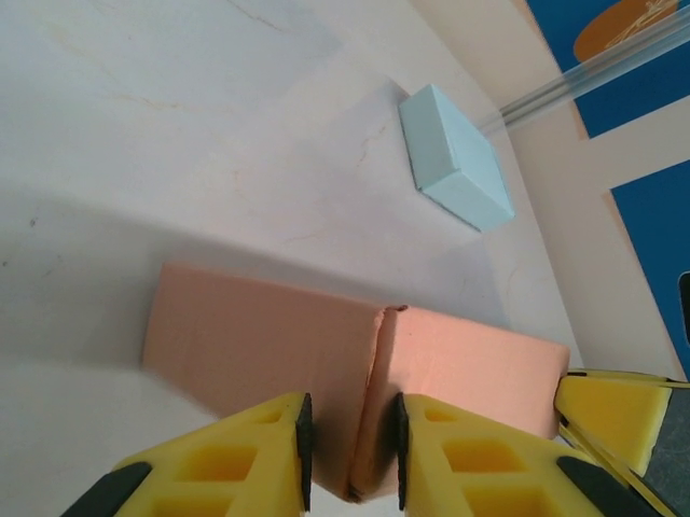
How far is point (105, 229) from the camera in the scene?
0.158m

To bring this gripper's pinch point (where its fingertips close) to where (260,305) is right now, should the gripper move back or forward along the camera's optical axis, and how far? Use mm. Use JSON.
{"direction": "forward", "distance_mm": 23}

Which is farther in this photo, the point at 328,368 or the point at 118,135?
the point at 118,135

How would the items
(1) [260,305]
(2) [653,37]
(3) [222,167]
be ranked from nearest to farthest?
(1) [260,305] < (3) [222,167] < (2) [653,37]

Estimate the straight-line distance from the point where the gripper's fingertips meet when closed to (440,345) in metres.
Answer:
0.028

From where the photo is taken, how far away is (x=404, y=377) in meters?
0.093

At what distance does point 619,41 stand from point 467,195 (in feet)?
2.008

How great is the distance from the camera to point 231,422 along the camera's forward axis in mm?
76

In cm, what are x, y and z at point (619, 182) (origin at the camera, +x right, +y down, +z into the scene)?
(49.5, -13.6, 75.9)

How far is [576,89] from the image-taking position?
0.823 metres

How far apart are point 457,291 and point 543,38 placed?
580mm

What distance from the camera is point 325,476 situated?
0.290 feet

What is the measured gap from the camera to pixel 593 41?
2.463ft

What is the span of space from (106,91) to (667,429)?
262 mm

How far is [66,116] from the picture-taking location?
6.35 inches

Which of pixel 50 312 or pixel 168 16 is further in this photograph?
pixel 168 16

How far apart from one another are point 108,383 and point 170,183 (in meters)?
0.089

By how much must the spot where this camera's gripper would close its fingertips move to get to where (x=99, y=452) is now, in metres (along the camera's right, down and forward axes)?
(-0.080, 0.027, 0.040)

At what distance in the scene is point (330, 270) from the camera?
0.256 meters

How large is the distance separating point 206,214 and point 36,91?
0.255 ft

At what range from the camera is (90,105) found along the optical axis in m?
0.170

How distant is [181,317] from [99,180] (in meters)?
0.067

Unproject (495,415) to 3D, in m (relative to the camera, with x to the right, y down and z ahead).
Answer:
(0.048, 0.051, 0.136)

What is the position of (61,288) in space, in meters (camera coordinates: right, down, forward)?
(-0.095, 0.010, 0.141)

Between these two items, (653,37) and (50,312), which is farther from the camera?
(653,37)

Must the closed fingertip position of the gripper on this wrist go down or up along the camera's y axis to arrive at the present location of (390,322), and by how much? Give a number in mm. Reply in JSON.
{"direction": "up", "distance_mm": 21}

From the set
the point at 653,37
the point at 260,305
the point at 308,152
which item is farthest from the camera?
the point at 653,37
